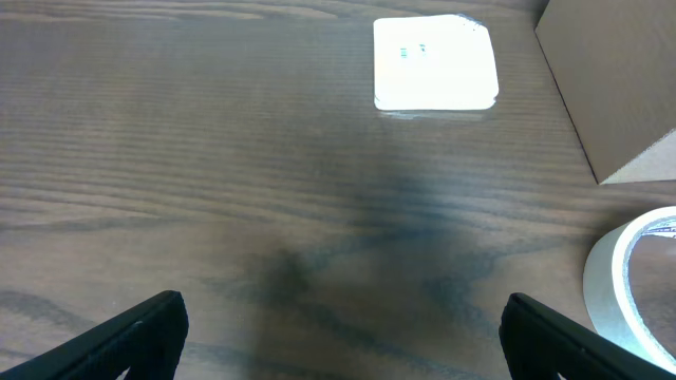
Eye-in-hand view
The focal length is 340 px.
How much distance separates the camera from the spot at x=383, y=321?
176 mm
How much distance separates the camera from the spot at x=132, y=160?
228 mm
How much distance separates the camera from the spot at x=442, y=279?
184 mm
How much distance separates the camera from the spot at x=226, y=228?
203 mm
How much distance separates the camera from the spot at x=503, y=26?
263 mm
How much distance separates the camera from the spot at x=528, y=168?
209 mm
